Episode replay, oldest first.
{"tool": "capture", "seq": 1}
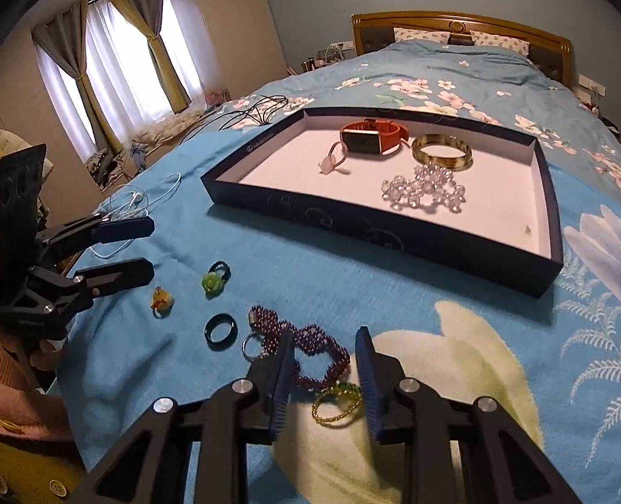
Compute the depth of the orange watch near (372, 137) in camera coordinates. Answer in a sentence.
The orange watch near (372, 137) sits about 235 millimetres away.
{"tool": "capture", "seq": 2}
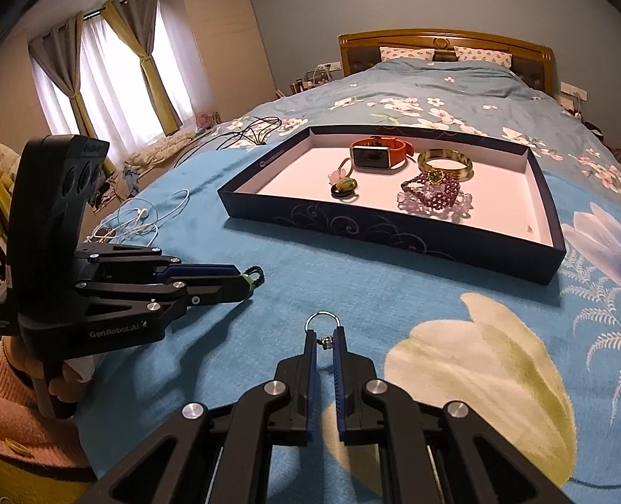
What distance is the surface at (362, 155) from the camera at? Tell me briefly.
270 millimetres from the camera.
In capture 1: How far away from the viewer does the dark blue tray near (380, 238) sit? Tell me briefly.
Roughly 161 millimetres.
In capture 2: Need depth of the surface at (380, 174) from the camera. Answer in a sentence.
The camera is 262 millimetres from the surface at (380, 174).
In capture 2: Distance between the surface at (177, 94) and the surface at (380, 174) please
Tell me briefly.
Around 2824 millimetres, point to point.
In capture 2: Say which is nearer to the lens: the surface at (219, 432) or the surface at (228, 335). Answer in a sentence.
The surface at (219, 432) is nearer the lens.
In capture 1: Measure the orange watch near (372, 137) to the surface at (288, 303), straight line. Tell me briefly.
Roughly 180 millimetres.
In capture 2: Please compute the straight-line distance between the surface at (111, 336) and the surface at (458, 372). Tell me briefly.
Approximately 167 millimetres.
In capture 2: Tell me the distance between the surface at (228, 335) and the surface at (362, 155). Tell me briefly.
Straight line: 222 millimetres.
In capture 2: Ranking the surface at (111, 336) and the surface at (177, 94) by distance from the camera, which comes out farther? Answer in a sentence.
That would be the surface at (177, 94).
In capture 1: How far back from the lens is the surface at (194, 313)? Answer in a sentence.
It's 166 millimetres away.
